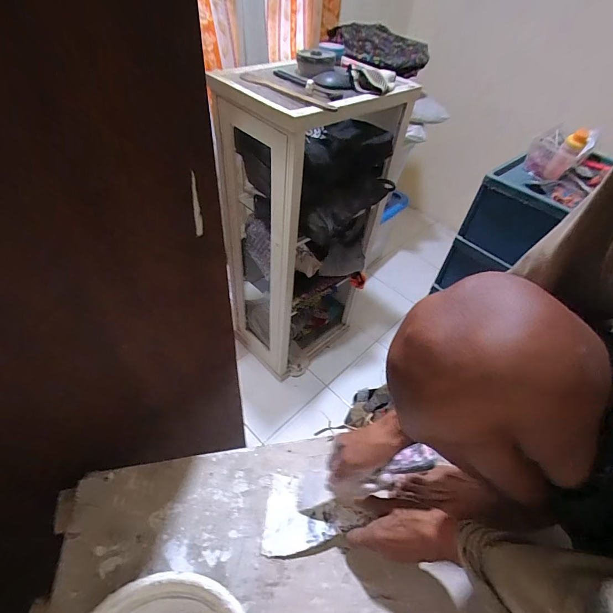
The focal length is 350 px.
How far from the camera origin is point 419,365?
207 mm

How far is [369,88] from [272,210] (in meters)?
0.41

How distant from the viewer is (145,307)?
1.781 feet

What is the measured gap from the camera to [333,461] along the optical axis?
45.2 centimetres

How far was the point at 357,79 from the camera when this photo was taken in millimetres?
910

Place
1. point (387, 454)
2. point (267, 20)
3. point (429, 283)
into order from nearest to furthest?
point (387, 454)
point (267, 20)
point (429, 283)

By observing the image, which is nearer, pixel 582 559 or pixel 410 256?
pixel 582 559

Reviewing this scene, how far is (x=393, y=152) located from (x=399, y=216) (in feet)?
3.97

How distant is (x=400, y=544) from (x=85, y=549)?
1.242ft

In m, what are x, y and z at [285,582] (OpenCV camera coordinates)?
(-0.025, 0.335, 0.419)

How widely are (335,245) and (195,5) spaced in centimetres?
98.9

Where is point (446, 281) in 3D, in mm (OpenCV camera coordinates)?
(462, -81, 1139)

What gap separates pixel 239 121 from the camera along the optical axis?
0.93 m

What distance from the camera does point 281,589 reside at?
1.357 feet

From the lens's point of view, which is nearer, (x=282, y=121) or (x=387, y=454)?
(x=387, y=454)

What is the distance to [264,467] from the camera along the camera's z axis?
0.50m

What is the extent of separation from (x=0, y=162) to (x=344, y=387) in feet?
4.76

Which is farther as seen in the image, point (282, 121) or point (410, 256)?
point (410, 256)

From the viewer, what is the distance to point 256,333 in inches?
62.86

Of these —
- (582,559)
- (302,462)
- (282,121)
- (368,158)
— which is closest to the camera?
(582,559)

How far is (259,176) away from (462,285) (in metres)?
1.06

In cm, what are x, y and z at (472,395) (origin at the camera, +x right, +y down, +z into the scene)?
(8.7, 4.7, 18.2)

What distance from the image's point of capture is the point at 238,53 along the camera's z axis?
1457mm
